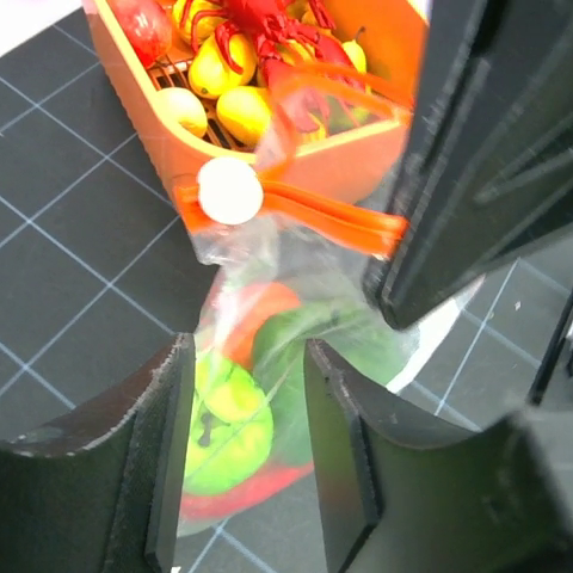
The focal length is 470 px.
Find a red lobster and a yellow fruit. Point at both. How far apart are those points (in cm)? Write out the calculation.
Red lobster: pixel (264, 20), depth ≈ 46.2 cm
Yellow fruit: pixel (211, 76), depth ≈ 49.2 cm
Offset across the image ≈ 7.0 cm
Depth offset = 49.2 − 46.2 = 3.0 cm
Straight-line distance = √(offset across the image² + depth offset²) = √(7.0² + 3.0²) = 7.6 cm
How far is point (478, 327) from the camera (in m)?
0.49
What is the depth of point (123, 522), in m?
0.07
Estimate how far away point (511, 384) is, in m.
0.47
